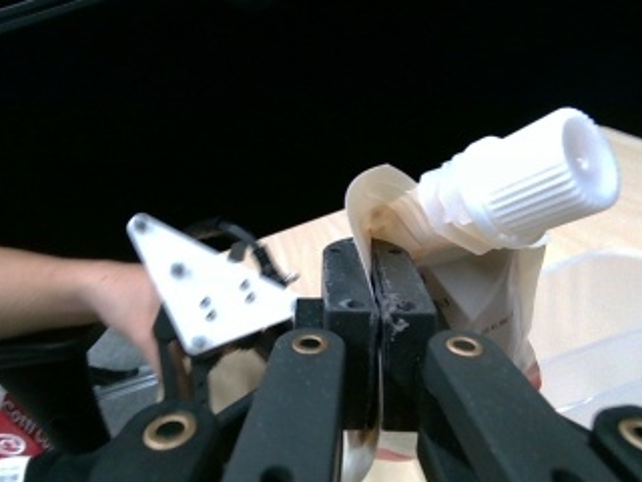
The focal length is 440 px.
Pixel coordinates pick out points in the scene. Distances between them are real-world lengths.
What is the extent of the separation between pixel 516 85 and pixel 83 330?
109.5cm

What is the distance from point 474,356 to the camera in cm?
6.7

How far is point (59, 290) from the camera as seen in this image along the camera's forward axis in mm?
336

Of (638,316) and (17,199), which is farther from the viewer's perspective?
(17,199)

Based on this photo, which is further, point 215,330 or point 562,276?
point 562,276

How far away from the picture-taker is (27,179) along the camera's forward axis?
106.4 cm

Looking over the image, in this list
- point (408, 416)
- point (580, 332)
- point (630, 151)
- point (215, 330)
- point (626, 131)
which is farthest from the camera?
point (626, 131)

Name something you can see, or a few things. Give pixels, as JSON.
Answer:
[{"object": "beige pouch", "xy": [486, 292]}]

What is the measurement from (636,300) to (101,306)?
0.350m

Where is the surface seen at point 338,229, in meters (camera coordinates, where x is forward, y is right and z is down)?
(0.541, 0.021, -0.014)

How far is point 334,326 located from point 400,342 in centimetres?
1.2

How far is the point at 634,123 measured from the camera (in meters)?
1.216

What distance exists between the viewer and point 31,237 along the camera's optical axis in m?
1.144

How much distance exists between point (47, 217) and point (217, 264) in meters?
1.110

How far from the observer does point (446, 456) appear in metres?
0.064

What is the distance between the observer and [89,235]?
3.769ft

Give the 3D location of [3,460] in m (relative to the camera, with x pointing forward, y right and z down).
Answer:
(1.045, -0.770, 0.533)

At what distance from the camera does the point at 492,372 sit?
6.3 cm
